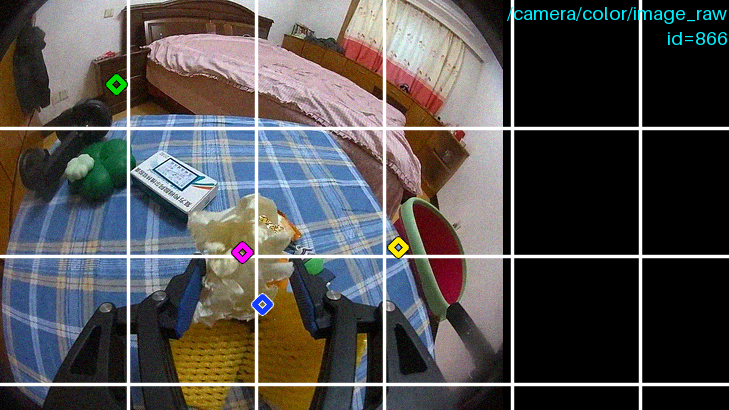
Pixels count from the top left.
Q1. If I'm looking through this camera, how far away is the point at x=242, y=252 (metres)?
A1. 0.093 metres

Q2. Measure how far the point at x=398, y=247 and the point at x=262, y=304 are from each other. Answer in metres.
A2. 0.241 metres

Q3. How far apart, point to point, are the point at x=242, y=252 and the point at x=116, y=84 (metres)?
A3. 1.697 metres

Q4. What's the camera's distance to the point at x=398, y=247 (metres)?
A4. 0.216 metres

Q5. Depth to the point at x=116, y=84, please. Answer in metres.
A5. 1.008 metres

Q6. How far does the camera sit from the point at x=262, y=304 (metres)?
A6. 0.100 metres

